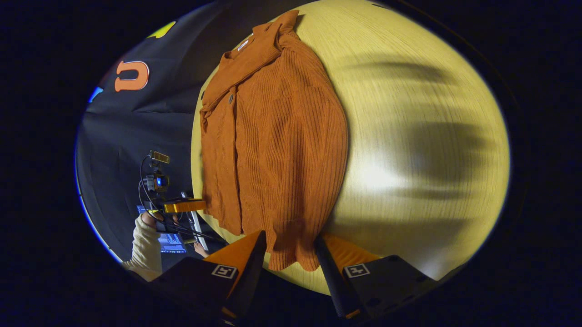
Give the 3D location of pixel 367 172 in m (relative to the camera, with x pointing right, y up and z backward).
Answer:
(0.061, -0.005, -0.109)

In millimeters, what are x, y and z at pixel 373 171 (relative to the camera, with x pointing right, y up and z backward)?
(65, -4, -105)

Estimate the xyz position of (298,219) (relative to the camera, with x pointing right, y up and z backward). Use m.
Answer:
(0.006, -0.056, -0.130)

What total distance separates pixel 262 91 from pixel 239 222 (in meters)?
0.244

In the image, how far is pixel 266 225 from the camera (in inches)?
6.94

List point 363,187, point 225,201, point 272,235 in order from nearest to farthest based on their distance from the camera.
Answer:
1. point 363,187
2. point 272,235
3. point 225,201

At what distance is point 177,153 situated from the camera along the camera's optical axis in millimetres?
827

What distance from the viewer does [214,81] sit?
1.067 ft

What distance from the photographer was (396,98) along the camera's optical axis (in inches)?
3.34

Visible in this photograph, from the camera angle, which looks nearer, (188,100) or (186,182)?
(188,100)

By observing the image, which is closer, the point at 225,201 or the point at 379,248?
the point at 379,248

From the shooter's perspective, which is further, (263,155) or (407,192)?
(263,155)

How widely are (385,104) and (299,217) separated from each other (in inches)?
5.47

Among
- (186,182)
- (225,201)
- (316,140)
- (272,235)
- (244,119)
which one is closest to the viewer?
(316,140)

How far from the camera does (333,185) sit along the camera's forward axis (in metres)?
0.119

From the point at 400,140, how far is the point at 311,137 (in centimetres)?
7.9

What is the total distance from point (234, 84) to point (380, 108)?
10.54 inches

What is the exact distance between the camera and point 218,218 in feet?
1.007

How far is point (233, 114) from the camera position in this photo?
0.232 m

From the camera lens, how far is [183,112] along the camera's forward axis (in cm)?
72.2

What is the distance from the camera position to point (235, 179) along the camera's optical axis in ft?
0.741

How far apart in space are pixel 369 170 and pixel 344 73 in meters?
0.114

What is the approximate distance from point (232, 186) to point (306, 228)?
160mm
